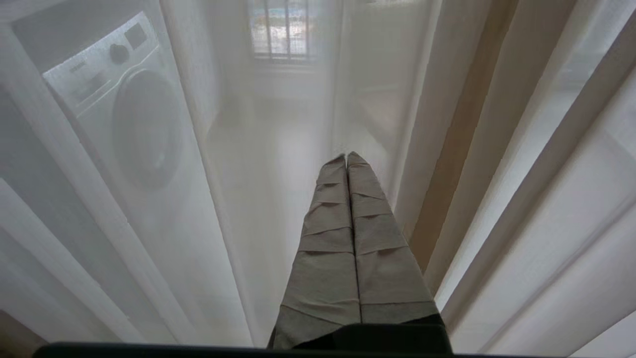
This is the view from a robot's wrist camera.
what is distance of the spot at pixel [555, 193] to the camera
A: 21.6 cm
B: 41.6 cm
B
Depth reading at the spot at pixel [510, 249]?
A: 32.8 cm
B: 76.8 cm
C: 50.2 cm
C
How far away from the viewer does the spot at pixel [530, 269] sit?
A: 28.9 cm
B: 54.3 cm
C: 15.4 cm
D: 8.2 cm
B
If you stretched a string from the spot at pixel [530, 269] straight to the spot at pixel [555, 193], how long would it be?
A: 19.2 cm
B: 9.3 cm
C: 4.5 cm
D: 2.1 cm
A
